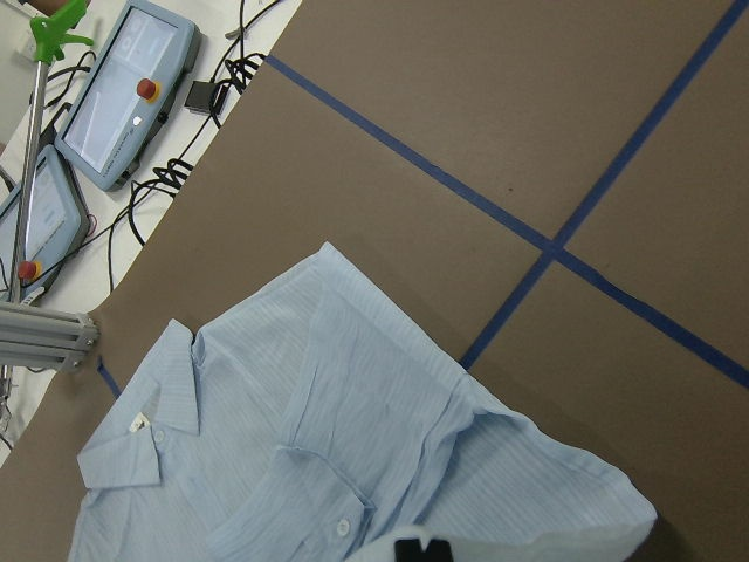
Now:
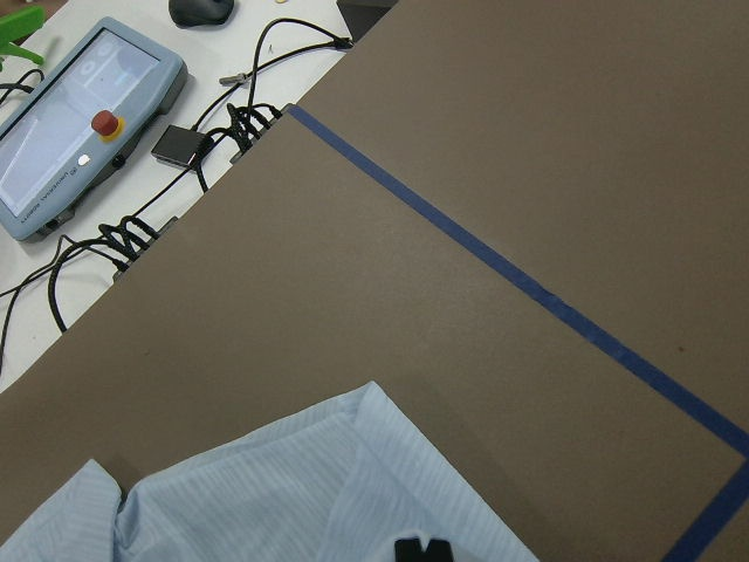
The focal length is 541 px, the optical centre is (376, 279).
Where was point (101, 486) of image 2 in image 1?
[180, 332]
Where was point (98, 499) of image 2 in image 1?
[180, 340]
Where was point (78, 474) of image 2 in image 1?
[167, 329]
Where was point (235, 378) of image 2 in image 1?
[250, 256]
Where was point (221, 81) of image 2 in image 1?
[227, 36]
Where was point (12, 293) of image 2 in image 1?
[108, 230]
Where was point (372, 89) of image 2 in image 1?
[320, 32]
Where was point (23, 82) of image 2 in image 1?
[82, 64]
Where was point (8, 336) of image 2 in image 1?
[112, 261]
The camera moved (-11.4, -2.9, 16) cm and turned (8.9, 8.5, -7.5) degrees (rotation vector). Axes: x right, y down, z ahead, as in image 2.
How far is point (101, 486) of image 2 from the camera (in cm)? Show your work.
In image 1: (180, 332)
Lens distortion: small
Without the rotation = (180, 332) rotated by (-8.9, -8.5, 7.5) degrees = (65, 391)
Shift in y = 391 - 486 = -95 px
Pixels from centre = 391 - 279 = 112 px
Depth = (focal length * move down - pixels from centre * move ahead) / shift = (541 * (-2.9) - 112 * 16) / (-95) = (-1568.9 - 1792) / (-95) = -3360.9 / (-95) = 35.4 cm
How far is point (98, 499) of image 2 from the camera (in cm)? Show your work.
In image 1: (180, 340)
Lens distortion: small
Without the rotation = (180, 340) rotated by (-8.9, -8.5, 7.5) degrees = (63, 400)
Shift in y = 400 - 499 = -99 px
Pixels from centre = 400 - 279 = 121 px
Depth = (focal length * move down - pixels from centre * move ahead) / shift = (541 * (-2.9) - 121 * 16) / (-99) = (-1568.9 - 1936) / (-99) = -3504.9 / (-99) = 35.4 cm
